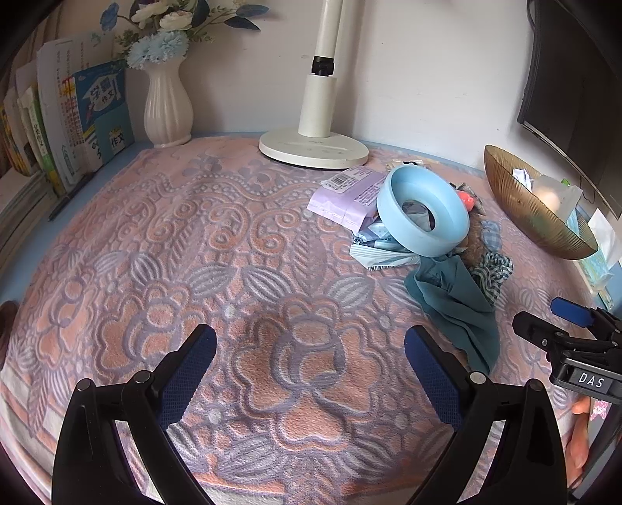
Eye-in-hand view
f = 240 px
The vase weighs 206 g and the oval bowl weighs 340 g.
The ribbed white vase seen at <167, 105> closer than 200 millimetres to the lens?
no

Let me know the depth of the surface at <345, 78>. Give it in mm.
The camera sees the surface at <345, 78> at a depth of 325 millimetres.

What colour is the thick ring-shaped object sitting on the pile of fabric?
The ring-shaped object is light blue.

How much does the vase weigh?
The vase weighs 206 g.

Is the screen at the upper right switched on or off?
It looks off.

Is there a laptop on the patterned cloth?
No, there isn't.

